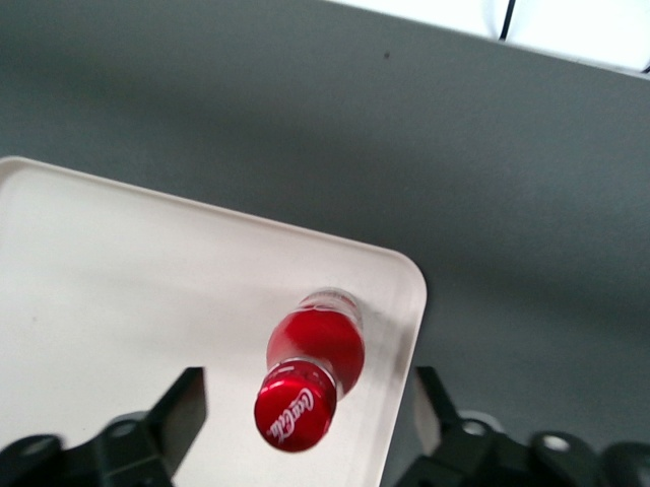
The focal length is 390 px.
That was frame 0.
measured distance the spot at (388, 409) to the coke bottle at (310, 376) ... 0.189 m.
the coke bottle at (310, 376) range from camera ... 0.150 m.
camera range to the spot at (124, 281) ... 0.320 m.
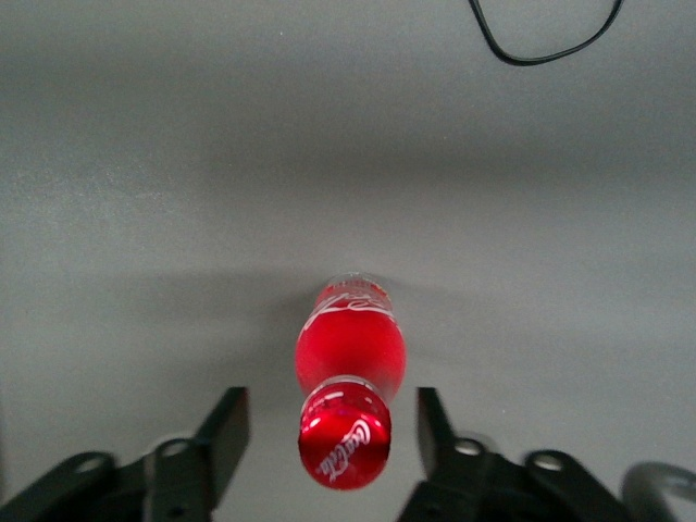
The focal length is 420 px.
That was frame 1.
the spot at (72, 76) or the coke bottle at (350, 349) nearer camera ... The coke bottle at (350, 349).
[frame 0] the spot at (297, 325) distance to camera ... 0.212 m.
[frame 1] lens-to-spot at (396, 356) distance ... 0.183 m.
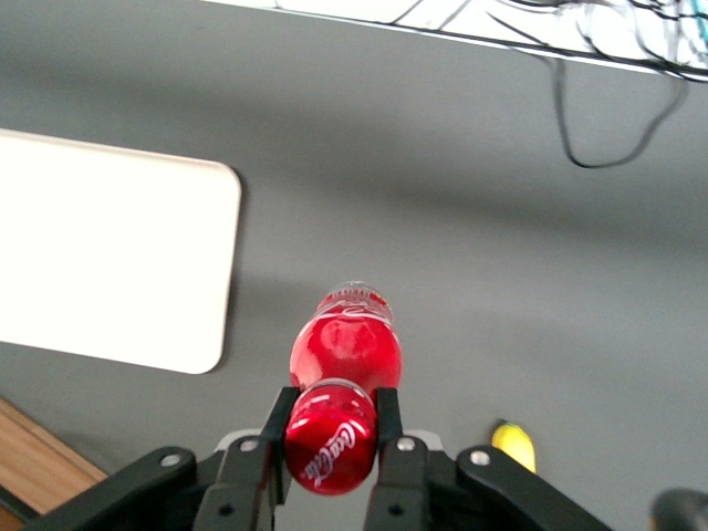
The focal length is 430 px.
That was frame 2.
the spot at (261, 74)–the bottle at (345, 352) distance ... 0.443 m.
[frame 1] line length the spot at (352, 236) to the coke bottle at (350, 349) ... 0.135 m.
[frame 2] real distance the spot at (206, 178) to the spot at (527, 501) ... 0.507 m.
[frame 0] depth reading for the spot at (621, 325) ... 0.310 m.
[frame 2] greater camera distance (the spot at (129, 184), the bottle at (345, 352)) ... The spot at (129, 184).
